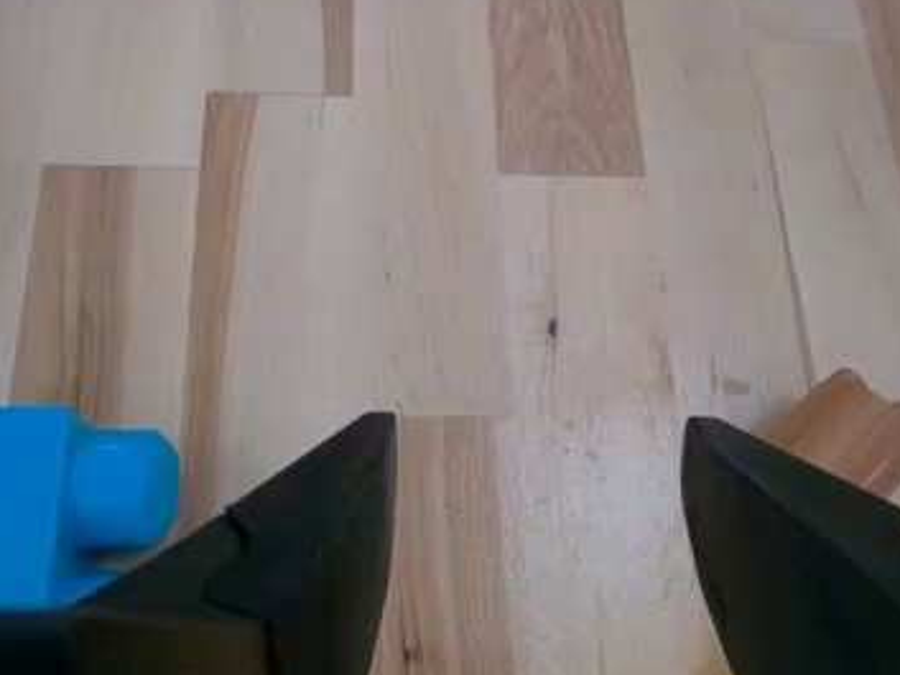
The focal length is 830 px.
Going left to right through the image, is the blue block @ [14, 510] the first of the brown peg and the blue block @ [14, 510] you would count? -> yes
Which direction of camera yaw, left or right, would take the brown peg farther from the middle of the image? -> left
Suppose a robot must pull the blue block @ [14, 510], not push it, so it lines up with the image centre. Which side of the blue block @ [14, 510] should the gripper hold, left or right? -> right
